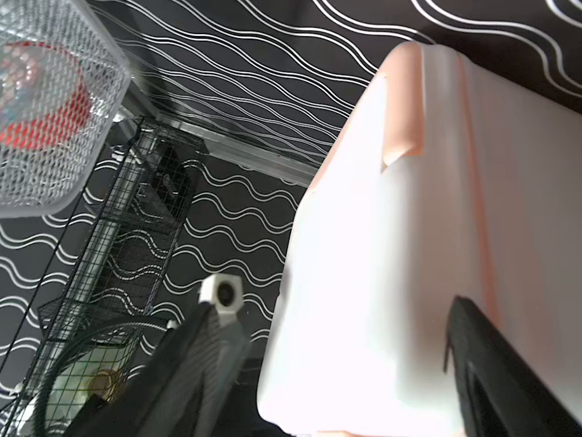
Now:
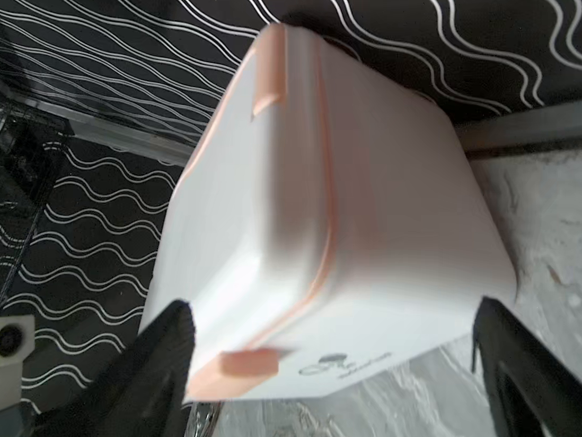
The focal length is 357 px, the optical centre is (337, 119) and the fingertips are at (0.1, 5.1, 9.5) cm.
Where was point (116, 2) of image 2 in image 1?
[246, 13]
